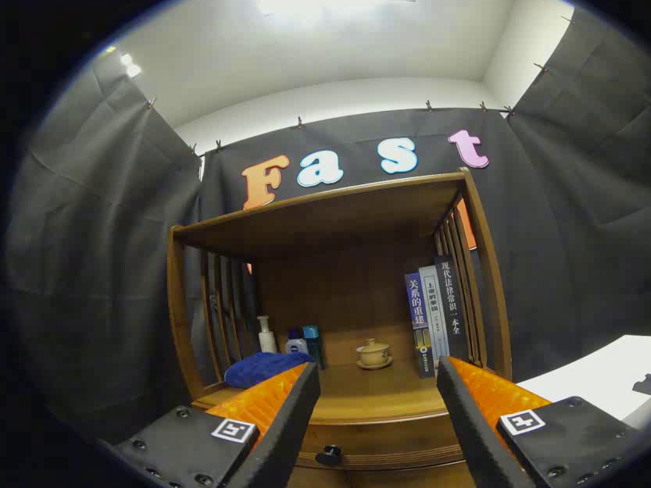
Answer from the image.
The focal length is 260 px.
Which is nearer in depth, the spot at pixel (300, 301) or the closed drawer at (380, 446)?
the closed drawer at (380, 446)
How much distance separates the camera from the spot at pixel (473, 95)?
59.0 inches
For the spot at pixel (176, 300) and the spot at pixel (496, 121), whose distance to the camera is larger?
the spot at pixel (496, 121)
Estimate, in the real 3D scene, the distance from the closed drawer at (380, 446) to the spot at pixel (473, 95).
95.3 inches
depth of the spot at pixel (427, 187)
17.1 inches
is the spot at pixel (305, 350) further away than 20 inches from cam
yes
